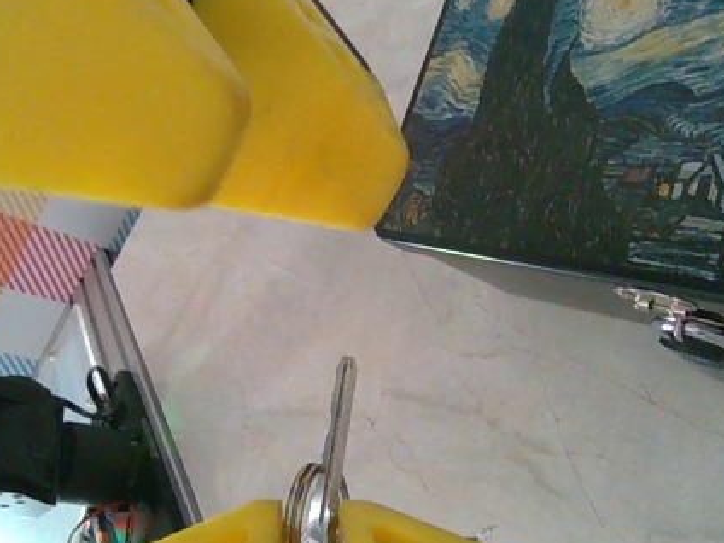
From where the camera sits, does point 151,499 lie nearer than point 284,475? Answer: No
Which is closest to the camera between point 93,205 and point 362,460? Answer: Point 362,460
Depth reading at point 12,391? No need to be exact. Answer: ~454 millimeters
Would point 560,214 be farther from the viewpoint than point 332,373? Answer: No
